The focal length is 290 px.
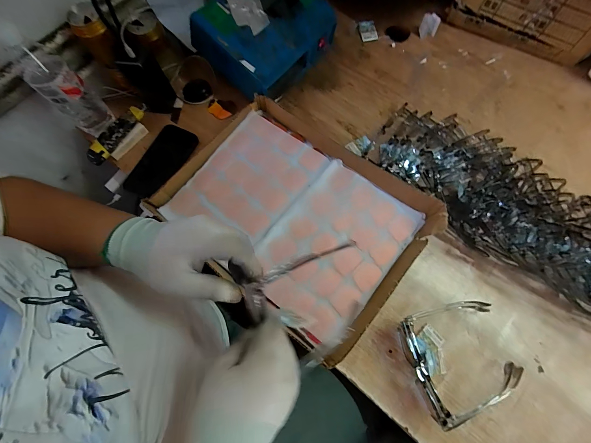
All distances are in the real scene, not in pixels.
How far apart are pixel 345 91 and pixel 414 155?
21.5 cm

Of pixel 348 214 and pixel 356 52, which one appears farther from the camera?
pixel 356 52

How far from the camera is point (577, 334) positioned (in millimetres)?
459

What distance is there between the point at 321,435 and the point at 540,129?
700mm

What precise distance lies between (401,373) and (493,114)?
54.6 centimetres

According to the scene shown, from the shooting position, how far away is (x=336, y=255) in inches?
19.63

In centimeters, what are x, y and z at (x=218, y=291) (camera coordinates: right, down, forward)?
(-7.5, 6.9, 28.2)

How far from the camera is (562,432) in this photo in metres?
0.408

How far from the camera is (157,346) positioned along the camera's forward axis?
1.032ft

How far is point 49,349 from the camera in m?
0.241

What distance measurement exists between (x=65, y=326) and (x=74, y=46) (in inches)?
21.91

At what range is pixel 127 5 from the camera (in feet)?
1.871

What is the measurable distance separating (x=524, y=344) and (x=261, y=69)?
64.3 centimetres

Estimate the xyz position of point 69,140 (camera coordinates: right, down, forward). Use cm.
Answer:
(-52.0, -18.8, 66.7)

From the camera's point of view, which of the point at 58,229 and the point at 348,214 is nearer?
the point at 58,229

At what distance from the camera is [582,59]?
2.044 feet

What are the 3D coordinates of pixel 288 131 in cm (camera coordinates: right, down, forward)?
(-1.5, -18.3, 58.8)

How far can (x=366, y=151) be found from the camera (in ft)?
1.869

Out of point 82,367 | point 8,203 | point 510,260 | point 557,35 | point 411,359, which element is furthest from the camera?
point 557,35

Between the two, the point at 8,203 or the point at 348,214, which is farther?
the point at 348,214

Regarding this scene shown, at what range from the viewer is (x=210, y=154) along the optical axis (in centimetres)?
55.4

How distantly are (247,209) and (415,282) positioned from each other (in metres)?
0.323

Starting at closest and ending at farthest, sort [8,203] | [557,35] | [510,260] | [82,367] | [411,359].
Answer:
[82,367] → [8,203] → [411,359] → [510,260] → [557,35]
